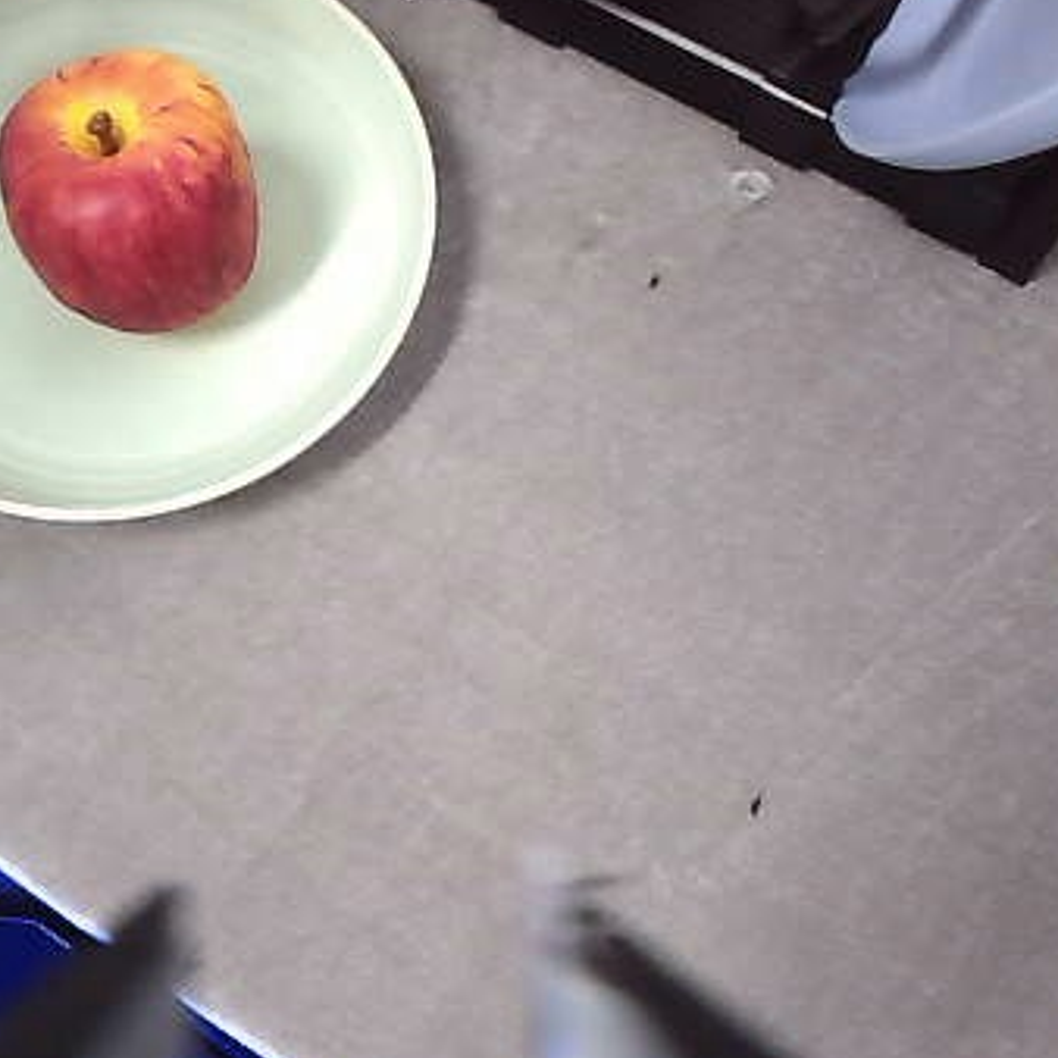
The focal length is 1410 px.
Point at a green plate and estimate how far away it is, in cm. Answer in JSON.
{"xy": [17, 405], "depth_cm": 42.9}
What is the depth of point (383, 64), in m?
0.44
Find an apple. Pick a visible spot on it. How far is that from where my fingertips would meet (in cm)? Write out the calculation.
Where the fingertips would meet: at (371, 922), depth ≈ 13.4 cm
Apple: at (129, 186), depth ≈ 37.3 cm
Ahead = object depth - fingertip depth = 37.3 - 13.4 = 23.9 cm
Right of the fingertips ≈ -6.4 cm
Down from the fingertips ≈ -14.8 cm
Distance = √(ahead² + right² + down²) = √(23.9² + (-6.4)² + (-14.8)²) = 28.8 cm
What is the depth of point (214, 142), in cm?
38.1
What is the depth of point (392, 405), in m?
0.43
